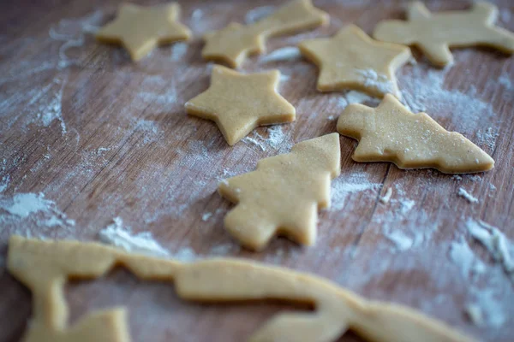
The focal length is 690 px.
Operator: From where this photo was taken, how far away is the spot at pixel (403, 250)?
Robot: Approximately 29.5 cm
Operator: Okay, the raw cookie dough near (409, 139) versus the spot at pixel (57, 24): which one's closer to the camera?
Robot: The raw cookie dough near (409, 139)
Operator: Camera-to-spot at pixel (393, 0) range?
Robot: Approximately 42.8 cm
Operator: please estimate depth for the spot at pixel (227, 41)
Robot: Approximately 39.1 cm
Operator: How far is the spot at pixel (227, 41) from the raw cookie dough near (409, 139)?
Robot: Approximately 12.4 cm
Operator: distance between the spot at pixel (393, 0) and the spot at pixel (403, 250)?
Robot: Approximately 19.3 cm
